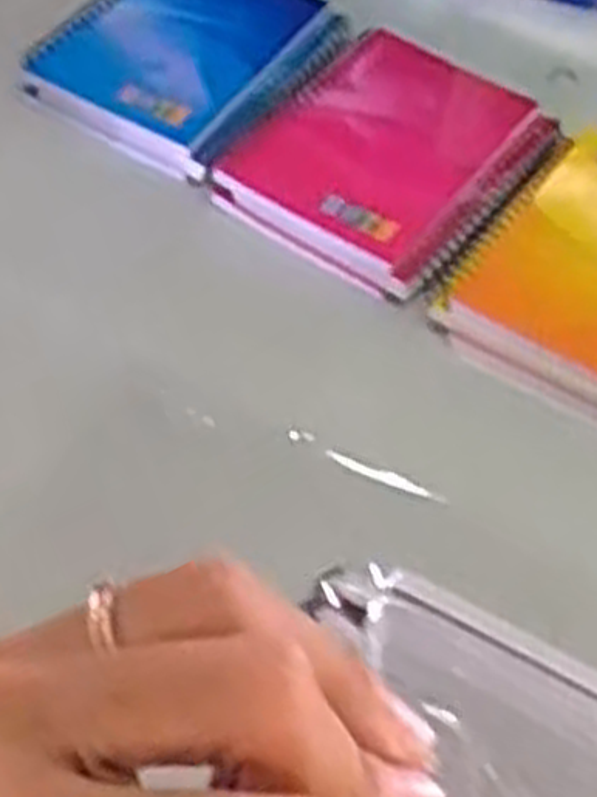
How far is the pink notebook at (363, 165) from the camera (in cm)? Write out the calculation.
Edges: (211, 194), (557, 127)
Real size ~ 14.2 cm
Size in pixels = sqrt((557 - 211)**2 + (194 - 127)**2) = 352 px
Focal length ~ 1240 px
Distance = focal length * real size / size in pixels = 1240 * 14.2 / 352 = 50.0 cm
